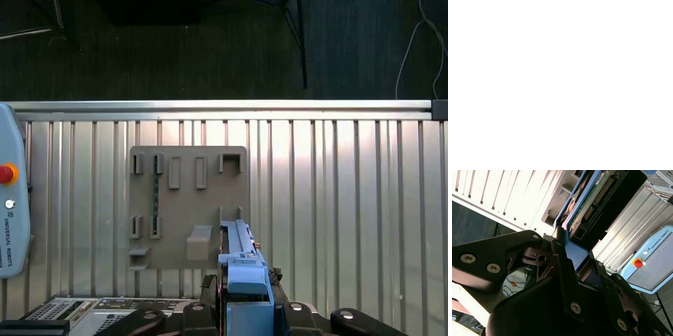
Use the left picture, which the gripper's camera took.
The distance separating the disk located at (241, 262) and the spot at (363, 182) is roughly 0.428 meters.
The distance from the camera to the disk located at (241, 262) comes out to 0.148 meters.
Of the spot at (0, 72) and the grey holder plate located at (189, 211), the more remote from the camera is the spot at (0, 72).
The spot at (427, 51) has a depth from the camera of 1.334 meters.
